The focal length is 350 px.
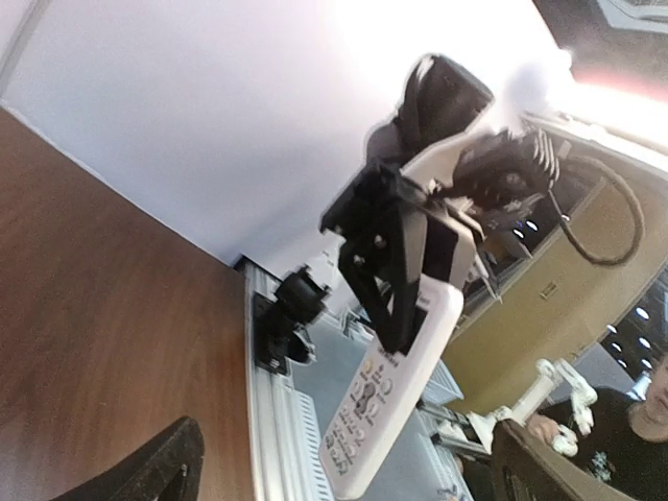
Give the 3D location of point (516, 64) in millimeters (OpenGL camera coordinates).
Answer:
(400, 454, -659)

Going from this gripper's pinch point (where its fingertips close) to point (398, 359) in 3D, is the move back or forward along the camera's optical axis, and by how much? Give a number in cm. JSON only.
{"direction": "forward", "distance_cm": 8.3}

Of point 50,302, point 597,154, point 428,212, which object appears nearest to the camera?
point 428,212

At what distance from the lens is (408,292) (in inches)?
7.05

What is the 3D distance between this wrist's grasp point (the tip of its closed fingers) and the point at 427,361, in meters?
0.081

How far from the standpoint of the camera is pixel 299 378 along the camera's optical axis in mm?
590

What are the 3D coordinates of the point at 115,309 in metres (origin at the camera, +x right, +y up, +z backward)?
(-0.300, -0.064, -0.394)

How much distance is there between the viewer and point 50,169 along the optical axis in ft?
1.484

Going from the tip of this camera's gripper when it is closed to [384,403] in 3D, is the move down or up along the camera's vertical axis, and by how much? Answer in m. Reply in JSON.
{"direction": "down", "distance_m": 0.021}

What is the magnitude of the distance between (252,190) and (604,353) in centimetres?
354.0

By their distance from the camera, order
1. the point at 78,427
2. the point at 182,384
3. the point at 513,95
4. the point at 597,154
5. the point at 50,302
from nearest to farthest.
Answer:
the point at 78,427 < the point at 50,302 < the point at 182,384 < the point at 597,154 < the point at 513,95

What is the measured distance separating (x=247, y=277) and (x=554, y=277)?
210.6cm

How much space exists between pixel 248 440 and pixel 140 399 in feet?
0.491

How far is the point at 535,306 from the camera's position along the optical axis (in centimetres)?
218.0

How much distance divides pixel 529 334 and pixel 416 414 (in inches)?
73.69

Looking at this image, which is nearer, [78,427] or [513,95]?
[78,427]

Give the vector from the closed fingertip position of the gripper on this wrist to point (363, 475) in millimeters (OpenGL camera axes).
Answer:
(10, -58, -66)

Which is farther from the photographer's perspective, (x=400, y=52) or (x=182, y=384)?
(x=400, y=52)

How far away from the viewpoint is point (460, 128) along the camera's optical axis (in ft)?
0.795

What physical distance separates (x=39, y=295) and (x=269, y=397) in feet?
1.155

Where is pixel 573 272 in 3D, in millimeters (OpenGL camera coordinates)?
(1558, -80, -2030)

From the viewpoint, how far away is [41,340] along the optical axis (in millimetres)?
272

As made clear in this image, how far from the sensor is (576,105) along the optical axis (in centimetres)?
60.0

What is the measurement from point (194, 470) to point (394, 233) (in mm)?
150

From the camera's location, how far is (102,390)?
0.297m

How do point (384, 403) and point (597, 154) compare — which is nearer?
point (384, 403)

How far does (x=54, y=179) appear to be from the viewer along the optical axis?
0.450m
